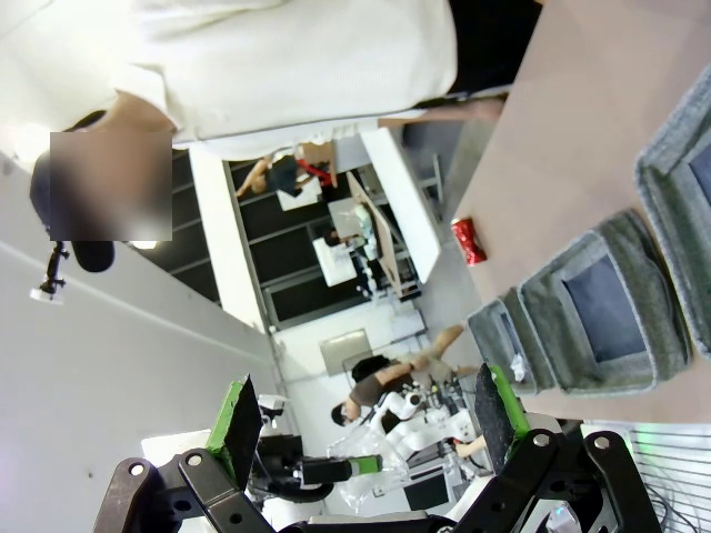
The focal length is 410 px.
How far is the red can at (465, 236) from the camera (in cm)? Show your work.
Real span ≈ 11.7 cm
Opposite edges: (459, 219), (476, 262)
Span in pixels = √((476 - 459)² + (262 - 219)²) = 46 px
Distance = focal length · real span / span in pixels = 410 · 11.7 / 46 = 104.3 cm
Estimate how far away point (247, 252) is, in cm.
533.7
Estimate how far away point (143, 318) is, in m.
2.611
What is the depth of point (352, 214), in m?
3.274
